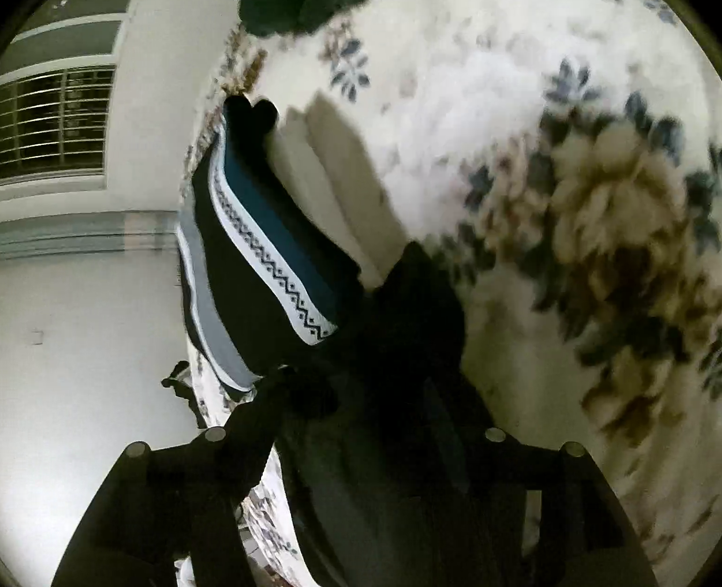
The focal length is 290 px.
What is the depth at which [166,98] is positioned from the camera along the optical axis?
0.812 metres

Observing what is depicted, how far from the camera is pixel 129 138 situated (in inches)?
35.60

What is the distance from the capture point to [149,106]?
0.805 m

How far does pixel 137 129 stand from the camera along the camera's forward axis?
0.884 m
